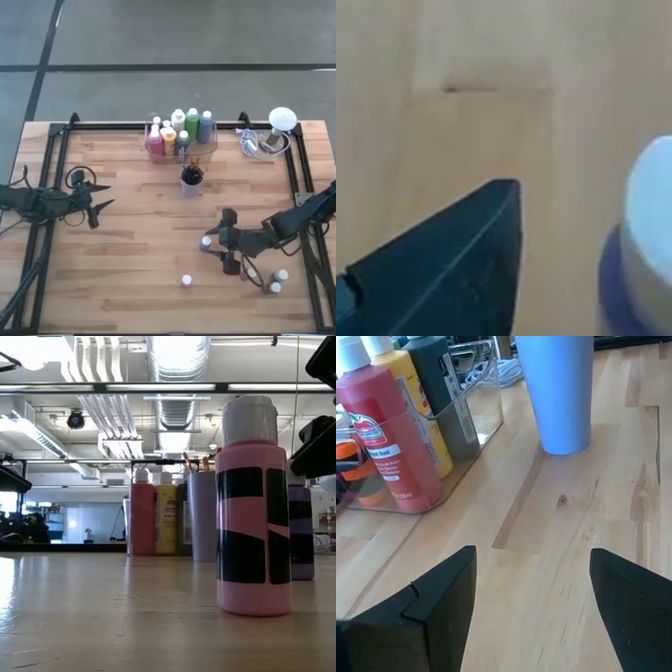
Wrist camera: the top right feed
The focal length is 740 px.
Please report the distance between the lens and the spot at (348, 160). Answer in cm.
22.5 cm
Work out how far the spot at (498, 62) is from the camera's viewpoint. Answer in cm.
23.7 cm
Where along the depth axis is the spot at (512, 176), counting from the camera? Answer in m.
0.215 m
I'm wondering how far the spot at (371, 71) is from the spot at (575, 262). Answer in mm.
92 mm
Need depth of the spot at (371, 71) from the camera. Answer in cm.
24.0 cm
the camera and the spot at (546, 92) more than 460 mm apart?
nope
